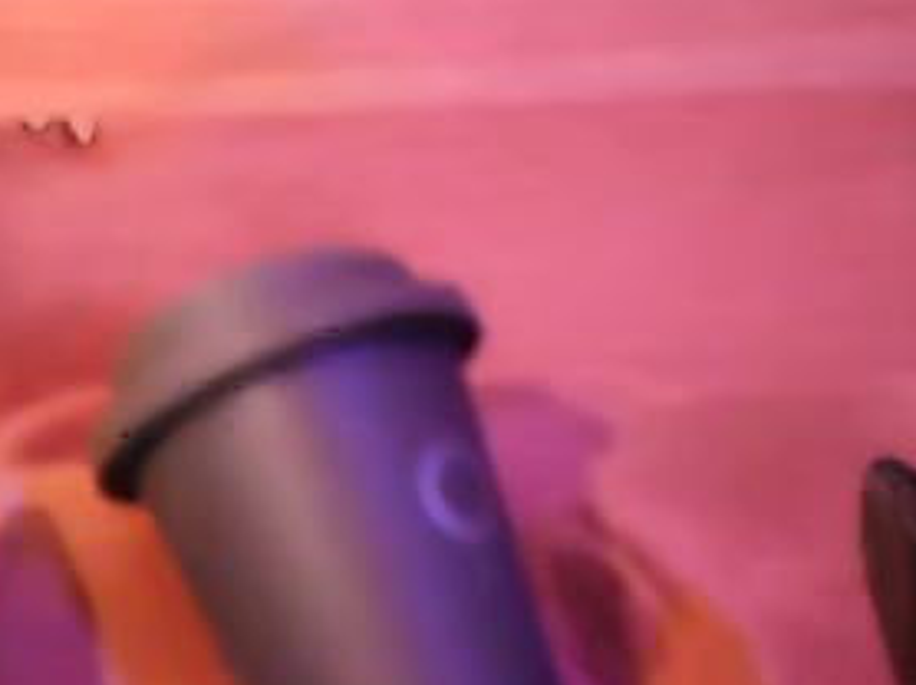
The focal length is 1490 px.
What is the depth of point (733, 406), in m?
0.162
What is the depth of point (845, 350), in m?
0.170
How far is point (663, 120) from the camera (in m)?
0.191
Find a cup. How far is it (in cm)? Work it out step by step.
Location: (291, 423)
Edges: (215, 633), (490, 458)
Span in the image = √((490 - 215)² + (633 - 458)²) = 326 px
Real span ≈ 2.6 cm
Distance from the camera = focal length × real span / span in the image = 1490 × 2.6 / 326 = 11.9 cm
